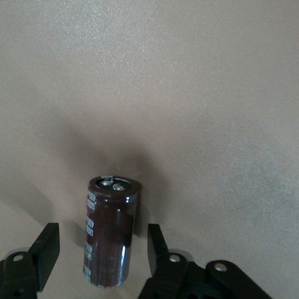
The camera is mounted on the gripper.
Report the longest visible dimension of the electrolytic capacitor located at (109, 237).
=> about 6.7 centimetres
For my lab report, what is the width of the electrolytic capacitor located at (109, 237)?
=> about 2.8 centimetres
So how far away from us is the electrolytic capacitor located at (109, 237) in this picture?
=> about 13.9 centimetres
